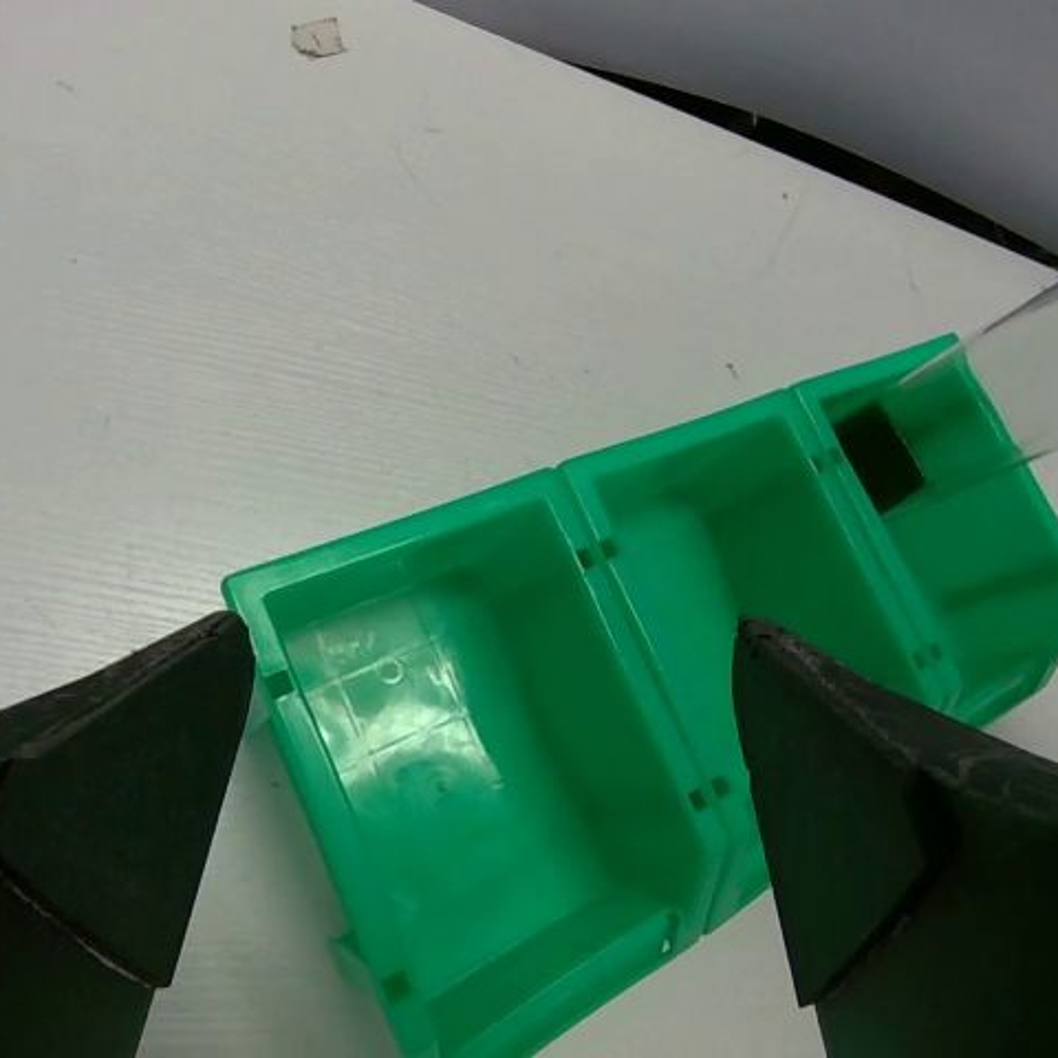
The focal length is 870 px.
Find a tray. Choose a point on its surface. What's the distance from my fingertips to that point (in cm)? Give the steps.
Where the fingertips would meet: pixel (487, 634), depth ≈ 14.9 cm
Tray: pixel (406, 554), depth ≈ 28.6 cm
Forward = object depth - fingertip depth = 28.6 - 14.9 = 13.7 cm
Right of the fingertips ≈ -3.2 cm
Down from the fingertips ≈ -1.1 cm
Straight-line distance = √(forward² + right² + down²) = √(13.7² + (-3.2)² + (-1.1)²) = 14.1 cm
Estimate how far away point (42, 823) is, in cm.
8.5
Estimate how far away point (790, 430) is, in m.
0.36
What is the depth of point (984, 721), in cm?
40.5
